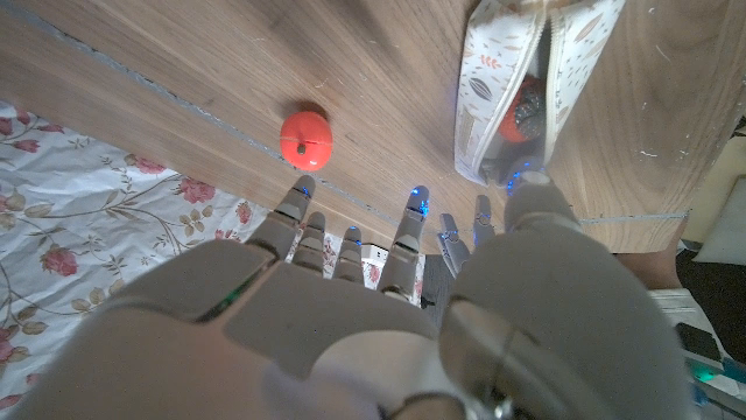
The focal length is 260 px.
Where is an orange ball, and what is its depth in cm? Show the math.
Pixel: (305, 138)
Edges: (280, 141), (332, 141)
Size in the image = 332 - 280 = 52 px
Physical size ≈ 5.4 cm
Distance = focal length · physical size / size in the image = 260 · 5.4 / 52 = 27.0 cm
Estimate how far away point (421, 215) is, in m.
0.156
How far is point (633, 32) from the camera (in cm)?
17.1
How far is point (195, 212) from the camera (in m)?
0.527
